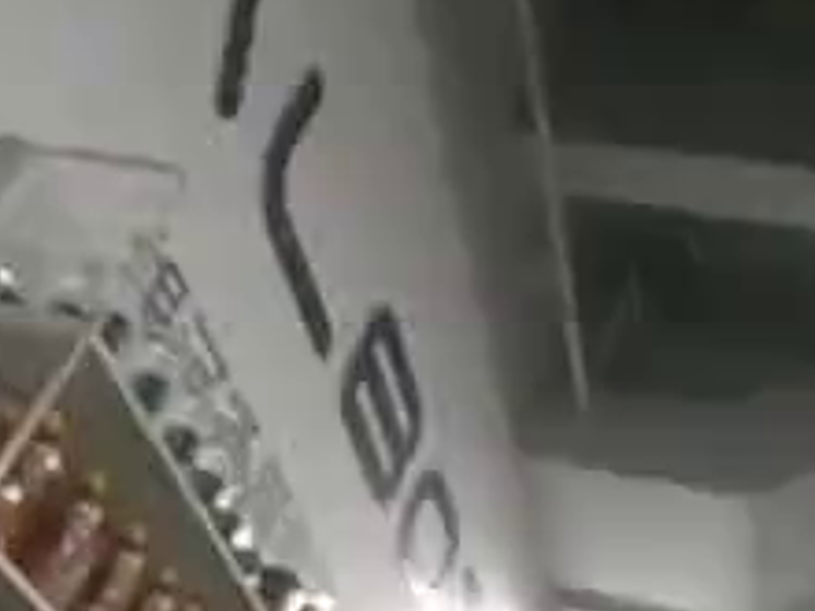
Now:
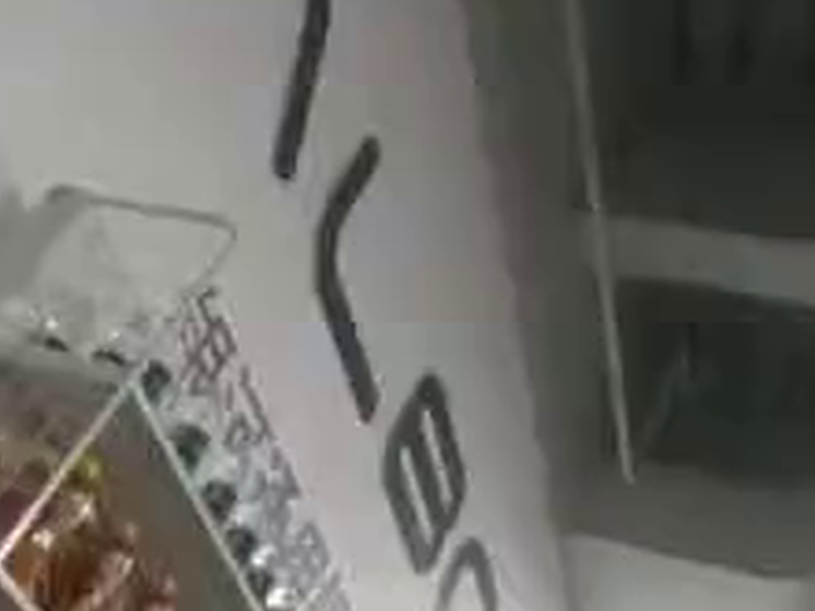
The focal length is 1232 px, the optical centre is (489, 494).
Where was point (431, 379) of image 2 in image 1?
[384, 312]
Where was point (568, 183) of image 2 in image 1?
[513, 107]
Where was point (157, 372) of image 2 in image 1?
[116, 323]
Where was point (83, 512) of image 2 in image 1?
[49, 465]
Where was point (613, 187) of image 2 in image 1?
[559, 108]
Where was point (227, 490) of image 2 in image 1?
[188, 434]
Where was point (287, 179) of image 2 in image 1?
[230, 117]
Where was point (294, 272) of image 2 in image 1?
[244, 211]
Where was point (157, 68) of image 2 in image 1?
[94, 10]
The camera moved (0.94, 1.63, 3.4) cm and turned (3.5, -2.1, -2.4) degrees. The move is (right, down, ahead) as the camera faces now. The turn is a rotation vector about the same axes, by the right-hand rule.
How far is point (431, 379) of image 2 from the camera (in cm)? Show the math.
Same point in image 1: (384, 312)
Lens distortion: small
With the camera's turn undone = (384, 312) rotated by (-3.5, 2.1, 2.4) degrees = (436, 385)
Shift in y = 385 - 379 = 6 px, too small to triangulate
Depth ~ 356.3 cm
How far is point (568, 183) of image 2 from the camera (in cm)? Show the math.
Same point in image 1: (513, 107)
Lens distortion: small
With the camera's turn undone = (513, 107) rotated by (-3.5, 2.1, 2.4) degrees = (572, 190)
Shift in y = 190 - 183 = 7 px, too small to triangulate
Depth ~ 408.9 cm
